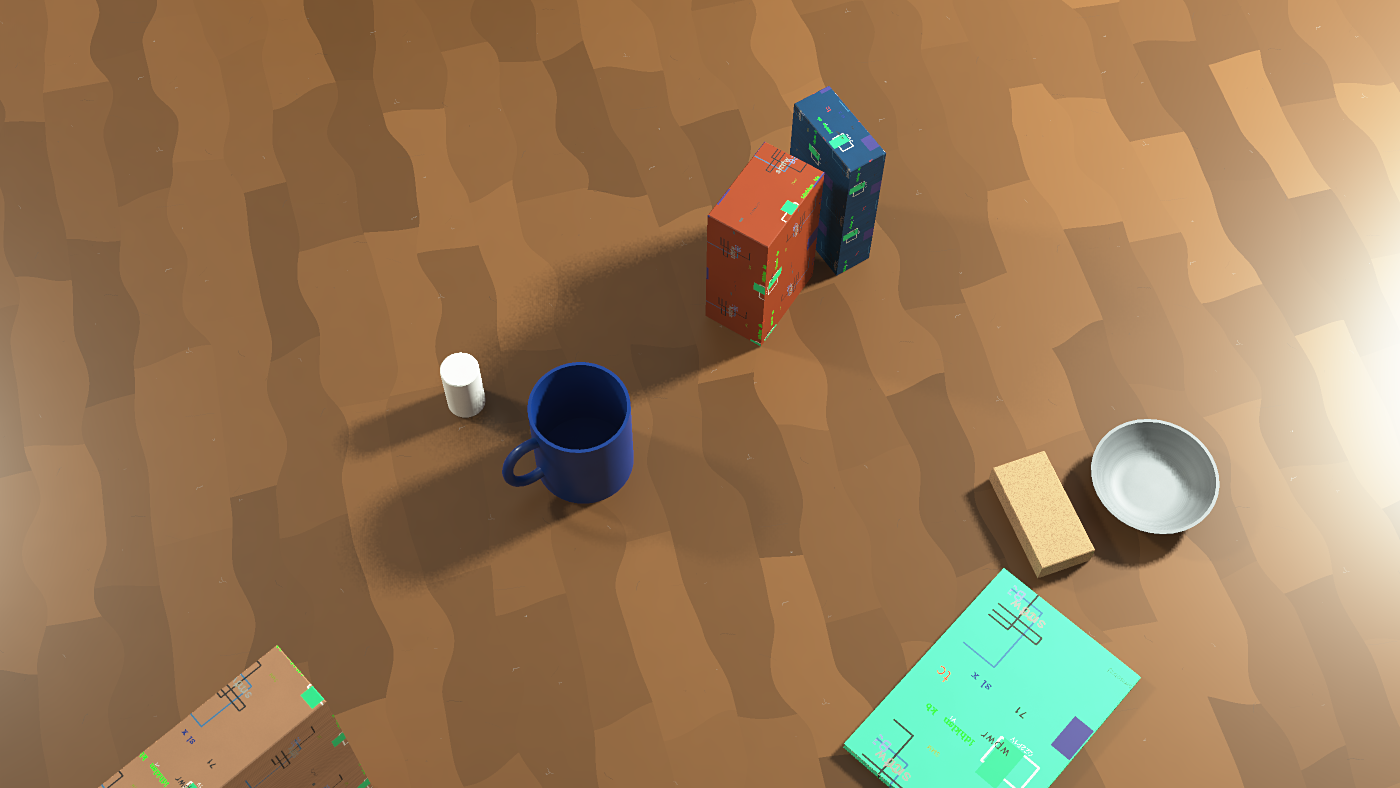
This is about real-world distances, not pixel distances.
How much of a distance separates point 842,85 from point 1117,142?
0.948 ft

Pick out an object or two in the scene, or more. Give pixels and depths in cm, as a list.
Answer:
- box (1041, 514): 160.5 cm
- bowl (1155, 476): 164.6 cm

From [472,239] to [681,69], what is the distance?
11.71 inches

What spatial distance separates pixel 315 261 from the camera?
1.757 meters

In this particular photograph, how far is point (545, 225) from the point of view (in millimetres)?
1779

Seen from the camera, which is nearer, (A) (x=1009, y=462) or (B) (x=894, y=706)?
(B) (x=894, y=706)

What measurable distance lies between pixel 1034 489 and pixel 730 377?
30.3 centimetres

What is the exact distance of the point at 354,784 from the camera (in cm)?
139.2

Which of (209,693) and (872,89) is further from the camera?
(872,89)

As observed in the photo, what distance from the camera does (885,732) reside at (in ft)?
4.990

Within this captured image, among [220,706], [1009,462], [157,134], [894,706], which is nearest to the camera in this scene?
[220,706]

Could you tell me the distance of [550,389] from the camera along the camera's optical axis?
63.06 inches

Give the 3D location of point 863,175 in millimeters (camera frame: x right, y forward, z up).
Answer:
(148, 1619, 198)

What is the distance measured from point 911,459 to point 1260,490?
1.055 feet

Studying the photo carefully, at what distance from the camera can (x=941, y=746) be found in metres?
1.515

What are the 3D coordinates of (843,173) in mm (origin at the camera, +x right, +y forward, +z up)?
(130, 1615, 200)

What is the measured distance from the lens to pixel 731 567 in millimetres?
1604

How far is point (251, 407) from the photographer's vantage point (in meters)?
1.678
